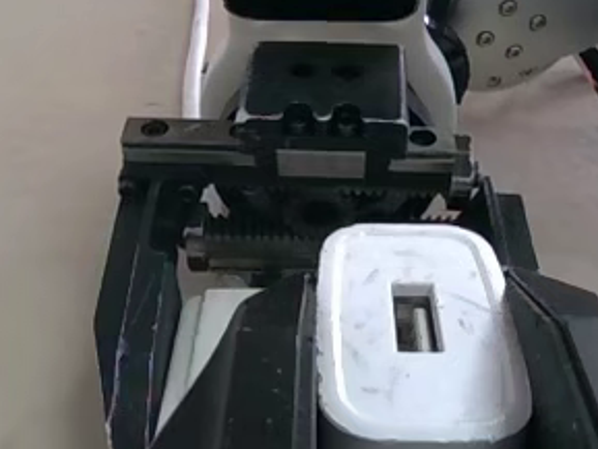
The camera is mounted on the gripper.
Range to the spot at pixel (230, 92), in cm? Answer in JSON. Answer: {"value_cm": 19.1}
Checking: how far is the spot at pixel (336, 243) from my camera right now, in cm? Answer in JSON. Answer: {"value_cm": 10.2}
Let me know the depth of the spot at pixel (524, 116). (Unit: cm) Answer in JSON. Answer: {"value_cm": 29.6}
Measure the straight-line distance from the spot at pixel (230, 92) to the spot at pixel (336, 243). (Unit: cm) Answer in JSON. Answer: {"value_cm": 9.7}
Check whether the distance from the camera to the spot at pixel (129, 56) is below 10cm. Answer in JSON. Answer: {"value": false}
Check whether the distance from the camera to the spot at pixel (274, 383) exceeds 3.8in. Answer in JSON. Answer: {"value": false}
